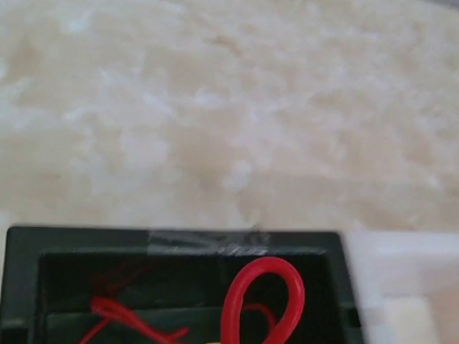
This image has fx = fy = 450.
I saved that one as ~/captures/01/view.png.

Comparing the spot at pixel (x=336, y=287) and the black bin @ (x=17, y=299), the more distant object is the spot at pixel (x=336, y=287).
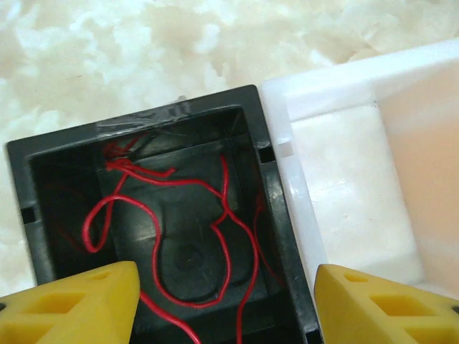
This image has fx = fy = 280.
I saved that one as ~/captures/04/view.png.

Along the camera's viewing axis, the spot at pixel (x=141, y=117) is 5.2 in out.
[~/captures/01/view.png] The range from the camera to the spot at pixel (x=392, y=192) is 12.1 in.
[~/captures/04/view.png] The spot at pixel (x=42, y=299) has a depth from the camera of 2.7 in.
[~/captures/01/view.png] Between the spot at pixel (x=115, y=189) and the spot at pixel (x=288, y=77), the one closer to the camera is the spot at pixel (x=115, y=189).
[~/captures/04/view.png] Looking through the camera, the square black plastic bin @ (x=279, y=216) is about 5.2 in away.
